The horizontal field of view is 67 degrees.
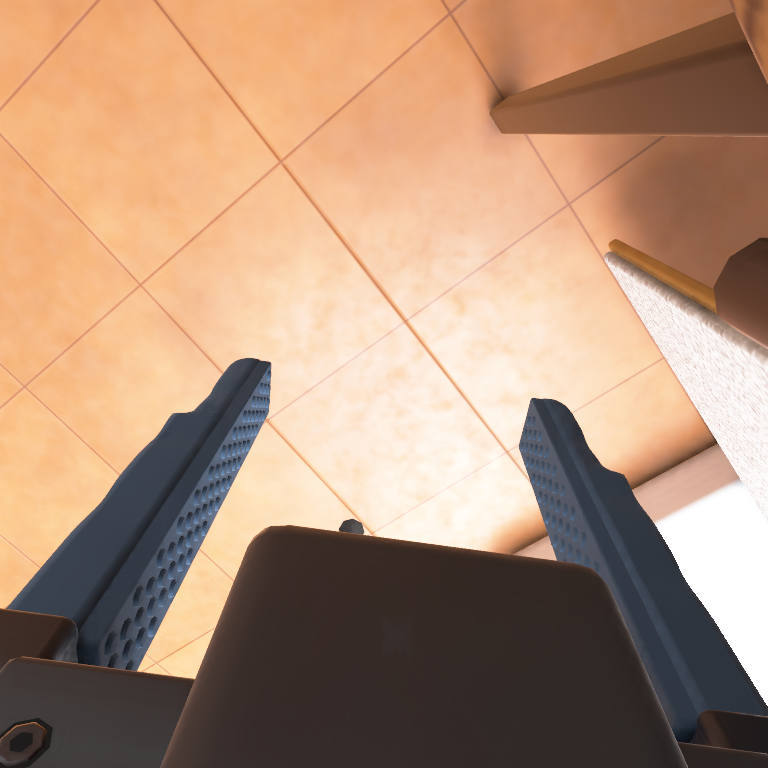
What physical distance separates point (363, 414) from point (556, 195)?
50.8 centimetres

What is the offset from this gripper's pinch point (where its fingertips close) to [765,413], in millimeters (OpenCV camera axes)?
(357, 22, 376)

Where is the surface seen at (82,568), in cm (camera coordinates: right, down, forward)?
(-4.4, 2.7, 8.3)

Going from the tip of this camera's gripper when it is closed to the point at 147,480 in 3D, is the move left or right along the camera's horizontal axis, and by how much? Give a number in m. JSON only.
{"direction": "left", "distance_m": 0.047}

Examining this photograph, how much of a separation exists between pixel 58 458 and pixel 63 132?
2.038 ft

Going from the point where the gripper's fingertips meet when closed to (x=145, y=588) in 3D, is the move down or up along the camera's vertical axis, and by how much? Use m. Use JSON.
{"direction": "down", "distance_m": 0.025}

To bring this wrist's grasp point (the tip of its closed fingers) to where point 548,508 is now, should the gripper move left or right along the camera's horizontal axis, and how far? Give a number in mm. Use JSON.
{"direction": "right", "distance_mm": 35}

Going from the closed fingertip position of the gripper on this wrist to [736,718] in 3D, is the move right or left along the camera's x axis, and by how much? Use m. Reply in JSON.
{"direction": "right", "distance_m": 0.041}

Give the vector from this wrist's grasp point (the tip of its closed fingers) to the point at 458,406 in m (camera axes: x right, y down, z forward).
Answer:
(0.135, 0.036, 0.907)

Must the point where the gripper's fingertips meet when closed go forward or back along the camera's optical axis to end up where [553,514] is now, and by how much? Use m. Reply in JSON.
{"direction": "back", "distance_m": 0.036}

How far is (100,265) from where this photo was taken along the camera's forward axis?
39.28 inches

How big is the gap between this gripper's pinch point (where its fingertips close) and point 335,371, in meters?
0.90

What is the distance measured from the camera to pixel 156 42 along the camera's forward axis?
2.814ft

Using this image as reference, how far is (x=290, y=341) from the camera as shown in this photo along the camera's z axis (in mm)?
1039

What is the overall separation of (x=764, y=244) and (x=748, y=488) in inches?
37.55

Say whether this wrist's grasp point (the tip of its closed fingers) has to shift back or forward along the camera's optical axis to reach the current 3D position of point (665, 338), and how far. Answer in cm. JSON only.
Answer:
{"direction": "forward", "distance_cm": 61.1}

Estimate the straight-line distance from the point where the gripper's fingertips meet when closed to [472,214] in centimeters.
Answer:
83.0

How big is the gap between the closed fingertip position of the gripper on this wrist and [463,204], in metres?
0.83

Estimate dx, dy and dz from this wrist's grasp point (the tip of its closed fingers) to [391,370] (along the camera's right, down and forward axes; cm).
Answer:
(1.0, -3.1, 88.4)

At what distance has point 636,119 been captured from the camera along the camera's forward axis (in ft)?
1.11
